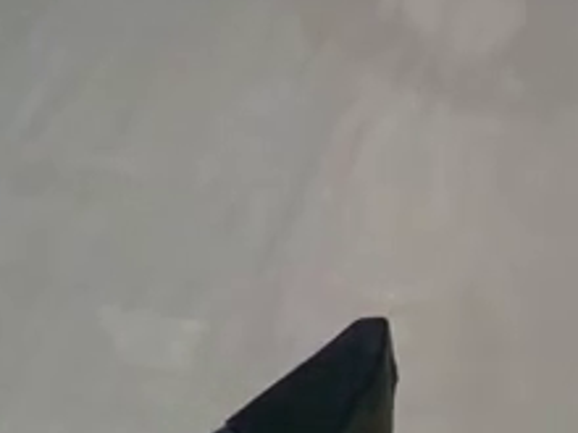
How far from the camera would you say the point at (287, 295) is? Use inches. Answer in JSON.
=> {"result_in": 10.1}
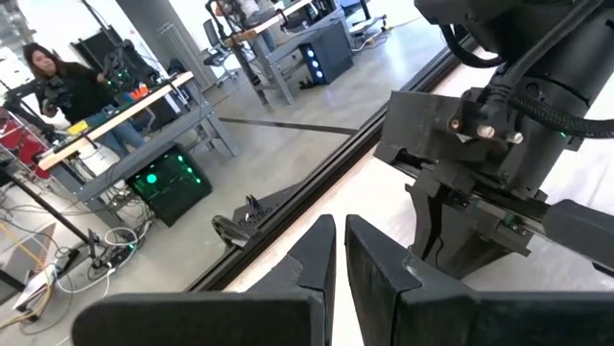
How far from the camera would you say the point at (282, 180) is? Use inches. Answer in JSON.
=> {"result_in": 93.1}
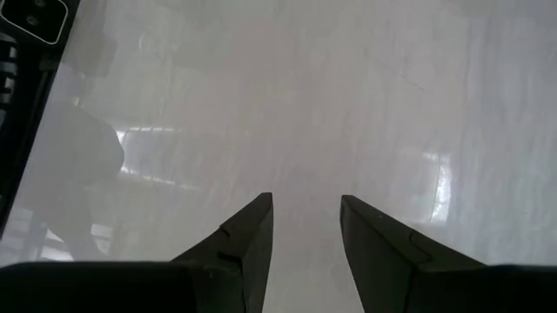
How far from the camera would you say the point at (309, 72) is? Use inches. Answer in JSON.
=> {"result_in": 8.6}
